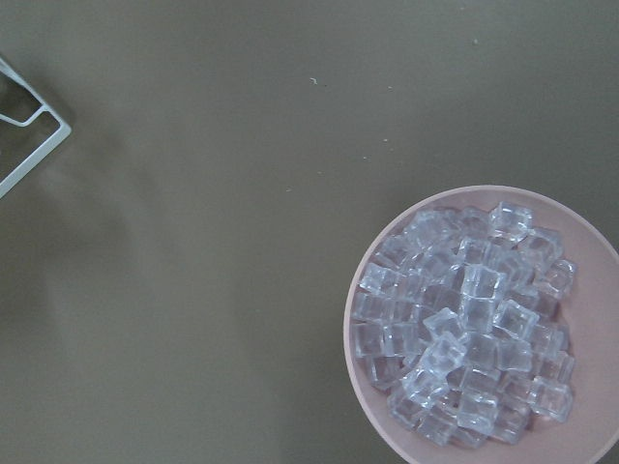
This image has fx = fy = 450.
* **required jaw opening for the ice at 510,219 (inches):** 1.3
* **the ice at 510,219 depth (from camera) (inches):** 13.8
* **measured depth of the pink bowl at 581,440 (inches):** 12.7
